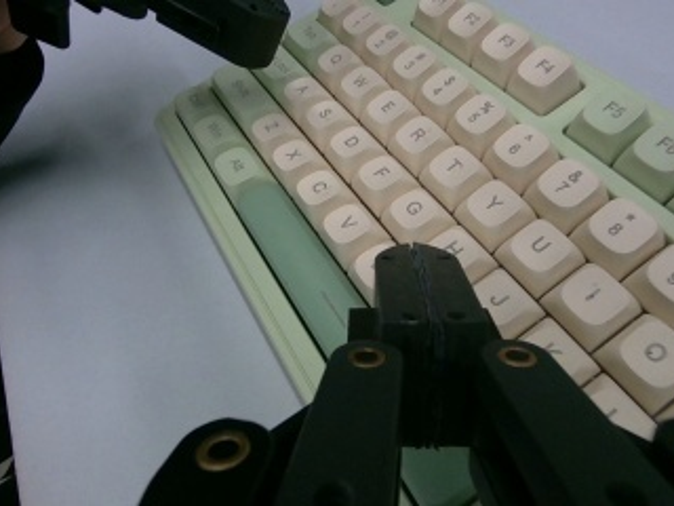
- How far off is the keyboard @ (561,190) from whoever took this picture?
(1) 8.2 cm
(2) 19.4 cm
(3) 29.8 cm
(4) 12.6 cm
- 4
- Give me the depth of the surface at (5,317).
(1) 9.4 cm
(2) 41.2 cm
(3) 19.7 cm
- 3
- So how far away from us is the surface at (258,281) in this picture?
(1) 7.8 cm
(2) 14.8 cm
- 2
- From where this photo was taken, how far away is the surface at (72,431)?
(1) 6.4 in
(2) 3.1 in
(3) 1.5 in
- 1
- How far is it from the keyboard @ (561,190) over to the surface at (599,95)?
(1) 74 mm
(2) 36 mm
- 2
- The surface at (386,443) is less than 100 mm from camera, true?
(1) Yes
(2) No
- 1
